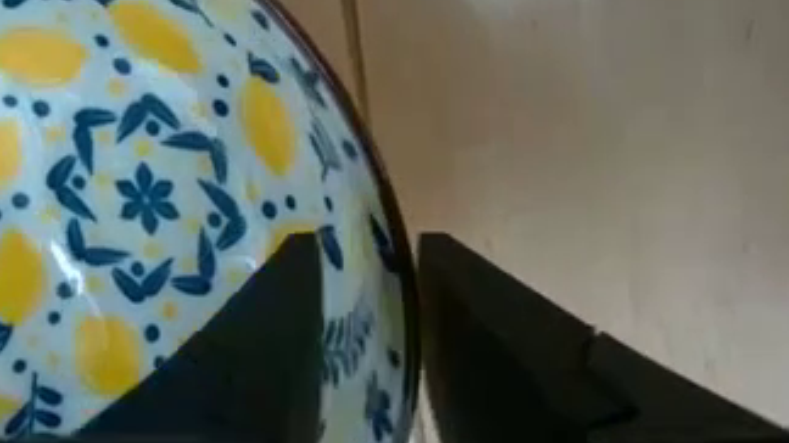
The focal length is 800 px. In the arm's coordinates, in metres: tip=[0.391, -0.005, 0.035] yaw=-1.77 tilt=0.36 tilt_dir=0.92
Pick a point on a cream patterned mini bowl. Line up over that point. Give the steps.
Cream patterned mini bowl: at (18, 132)
Where the gripper would land: (386, 277)
Gap right in the picture ≈ -0.078 m
Gap up in the picture ≈ 0.011 m
Picture right, in the arm's axes = (cos(yaw), sin(yaw)) = (cos(-1.77), sin(-1.77)) = (-0.198, -0.980)
Picture up, in the arm's axes = (-sin(yaw), cos(yaw)) = (0.980, -0.198)
Move = gap right × picture right + gap up × picture up = -0.078 × (-0.198, -0.980) + 0.011 × (0.980, -0.198) = (0.026, 0.074) m
New position = tip + move = (0.391, -0.005) + (0.026, 0.074) = (0.417, 0.069) m
Distance to move = √(0.026² + 0.074²) = 0.078 m
Lined up before the move (within 0.02 m)? 0.078 ≥ 0.02, so no
